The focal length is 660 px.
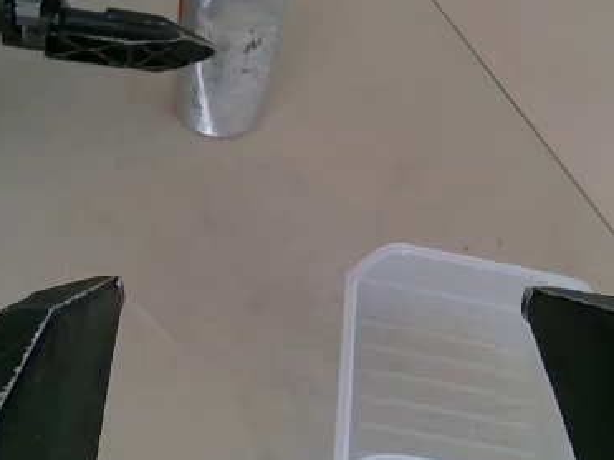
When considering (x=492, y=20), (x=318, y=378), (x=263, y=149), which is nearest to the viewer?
(x=318, y=378)

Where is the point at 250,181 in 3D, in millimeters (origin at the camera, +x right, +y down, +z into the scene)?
(-31, -26, 354)

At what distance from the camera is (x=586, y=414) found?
0.09 meters

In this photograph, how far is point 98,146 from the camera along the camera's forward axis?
1.137 ft

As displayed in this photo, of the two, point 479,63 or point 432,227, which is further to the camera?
point 479,63

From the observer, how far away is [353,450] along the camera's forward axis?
262 mm

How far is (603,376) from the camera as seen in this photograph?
8.4cm

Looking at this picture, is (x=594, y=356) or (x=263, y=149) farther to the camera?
(x=263, y=149)

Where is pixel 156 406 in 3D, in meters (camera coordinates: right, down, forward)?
(-0.061, 0.072, 0.261)

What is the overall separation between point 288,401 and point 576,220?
0.697 feet

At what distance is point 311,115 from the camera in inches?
15.72

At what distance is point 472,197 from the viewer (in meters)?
0.38

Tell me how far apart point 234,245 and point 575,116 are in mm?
269

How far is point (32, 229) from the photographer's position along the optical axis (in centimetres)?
30.4

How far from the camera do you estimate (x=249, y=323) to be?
29.6cm

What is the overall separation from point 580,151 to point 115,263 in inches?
11.91

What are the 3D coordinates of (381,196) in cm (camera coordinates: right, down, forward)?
(4.1, -1.9, 36.6)

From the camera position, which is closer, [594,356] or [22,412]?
[22,412]

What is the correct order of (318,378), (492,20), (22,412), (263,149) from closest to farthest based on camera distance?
1. (22,412)
2. (318,378)
3. (263,149)
4. (492,20)

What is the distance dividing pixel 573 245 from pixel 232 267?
19.4cm

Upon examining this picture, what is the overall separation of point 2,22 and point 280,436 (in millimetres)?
213

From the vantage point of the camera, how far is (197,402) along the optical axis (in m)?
0.27

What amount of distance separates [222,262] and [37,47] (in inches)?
5.09
